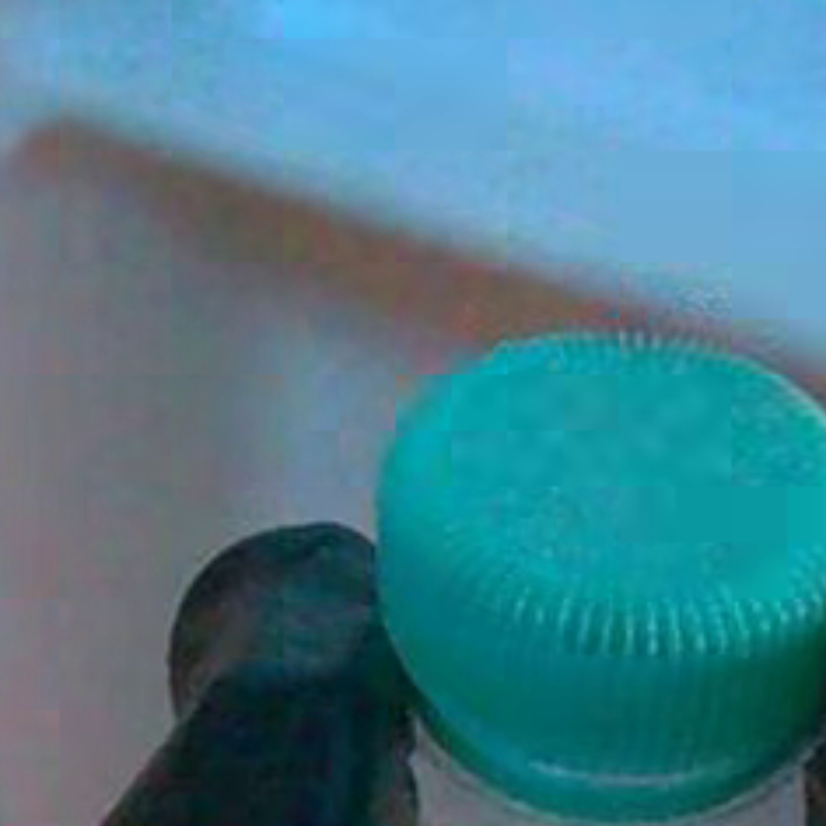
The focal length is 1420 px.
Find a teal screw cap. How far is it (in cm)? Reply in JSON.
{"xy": [621, 568], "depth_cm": 7.7}
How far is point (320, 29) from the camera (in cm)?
27.7
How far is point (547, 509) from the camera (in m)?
0.08
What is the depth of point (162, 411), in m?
0.32
